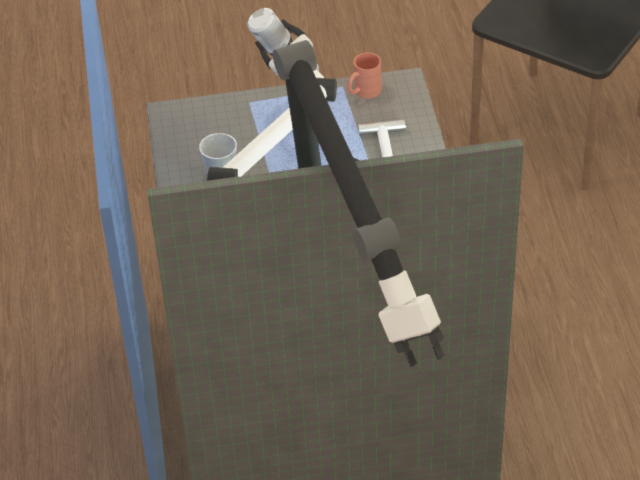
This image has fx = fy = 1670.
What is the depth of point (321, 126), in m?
3.07
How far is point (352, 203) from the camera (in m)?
2.99
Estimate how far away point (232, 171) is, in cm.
342.8
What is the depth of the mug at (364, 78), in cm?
406.1
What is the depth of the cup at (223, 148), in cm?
389.7
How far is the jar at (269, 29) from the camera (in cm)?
391.6
